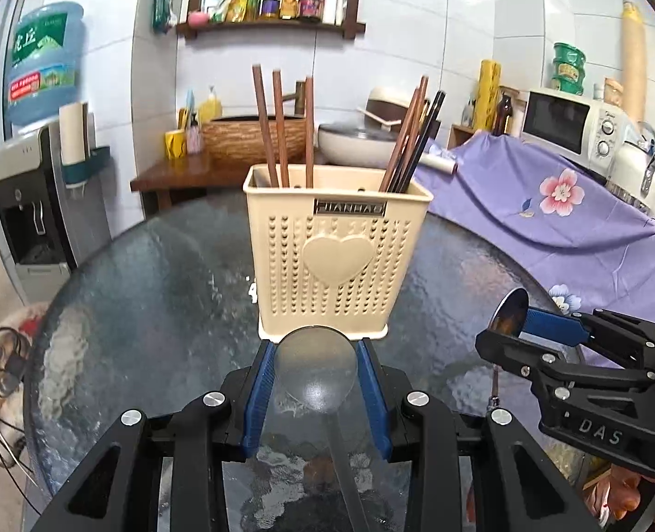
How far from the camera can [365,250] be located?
22.3cm

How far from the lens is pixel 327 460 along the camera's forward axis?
0.585ft

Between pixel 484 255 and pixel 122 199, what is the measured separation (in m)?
1.076

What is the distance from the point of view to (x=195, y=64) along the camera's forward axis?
2.918 feet

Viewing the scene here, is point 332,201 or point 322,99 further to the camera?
point 322,99

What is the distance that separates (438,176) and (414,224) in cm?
69.9

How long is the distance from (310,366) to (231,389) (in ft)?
0.135

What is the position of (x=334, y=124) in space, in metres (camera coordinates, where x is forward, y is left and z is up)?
(0.882, -0.028, 0.479)

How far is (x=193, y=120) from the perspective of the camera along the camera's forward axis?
949 millimetres

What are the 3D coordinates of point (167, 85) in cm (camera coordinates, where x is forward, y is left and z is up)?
(83.3, 63.2, 73.2)

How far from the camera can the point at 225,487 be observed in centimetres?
14.8

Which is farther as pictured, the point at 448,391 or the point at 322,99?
the point at 322,99

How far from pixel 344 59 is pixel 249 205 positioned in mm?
1167

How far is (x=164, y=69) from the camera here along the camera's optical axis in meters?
0.775

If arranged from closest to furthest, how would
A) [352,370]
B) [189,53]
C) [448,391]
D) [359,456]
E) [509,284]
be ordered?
[352,370] < [359,456] < [448,391] < [509,284] < [189,53]

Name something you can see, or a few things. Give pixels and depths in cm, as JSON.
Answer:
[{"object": "frosted translucent plastic spoon", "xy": [315, 372], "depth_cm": 11.6}]

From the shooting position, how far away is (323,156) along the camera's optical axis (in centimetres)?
97.9

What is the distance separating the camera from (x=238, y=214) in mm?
522
